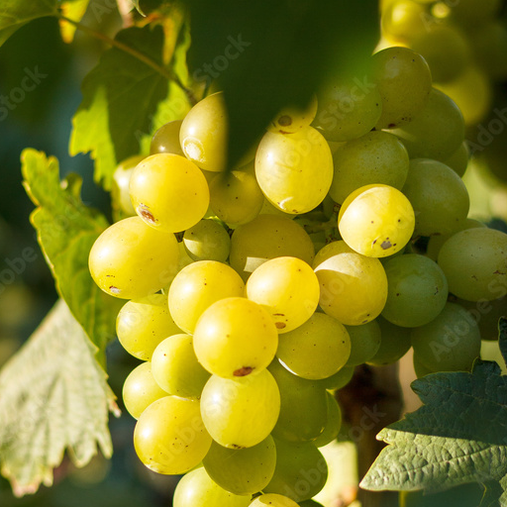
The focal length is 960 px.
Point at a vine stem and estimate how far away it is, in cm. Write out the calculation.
Pixel: (134, 54)
Edge pixels: (59, 15), (196, 101)
Apparent size = √((196 - 59)² + (101 - 15)²) = 162 px
Physical size ≈ 4.1 cm
Depth = focal length · physical size / apparent size = 960 · 4.1 / 162 = 24.3 cm
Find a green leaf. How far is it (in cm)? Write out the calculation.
Pixel: (69, 244)
Edge pixels: (32, 149), (103, 358)
Apparent size = √((103 - 32)² + (358 - 149)²) = 221 px
Physical size ≈ 5.6 cm
Depth = focal length · physical size / apparent size = 960 · 5.6 / 221 = 24.3 cm
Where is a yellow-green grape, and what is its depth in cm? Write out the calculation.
Pixel: (133, 259)
Edge pixels: (88, 265), (178, 253)
Apparent size = √((178 - 88)² + (265 - 253)²) = 91 px
Physical size ≈ 1.9 cm
Depth = focal length · physical size / apparent size = 960 · 1.9 / 91 = 20.0 cm
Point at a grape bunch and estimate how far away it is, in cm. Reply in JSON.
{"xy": [291, 296], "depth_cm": 18.2}
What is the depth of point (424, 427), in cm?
19.1
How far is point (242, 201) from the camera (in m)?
0.194
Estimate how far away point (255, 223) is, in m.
0.199
